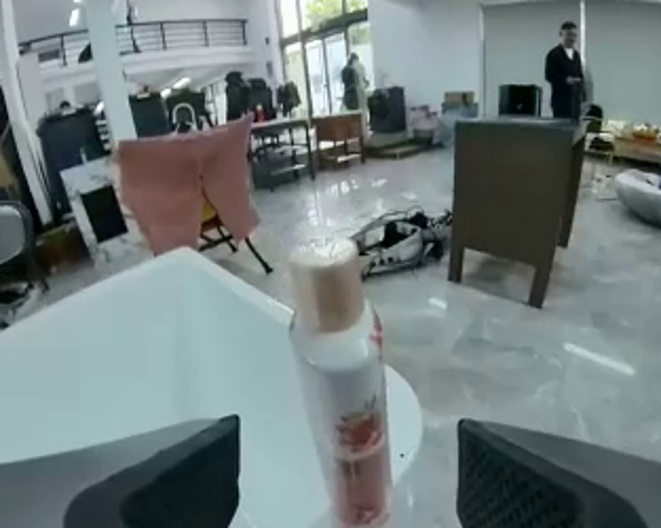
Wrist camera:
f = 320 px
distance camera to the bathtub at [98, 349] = 63 cm
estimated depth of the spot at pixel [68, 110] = 238 cm
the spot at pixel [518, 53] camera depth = 410 cm
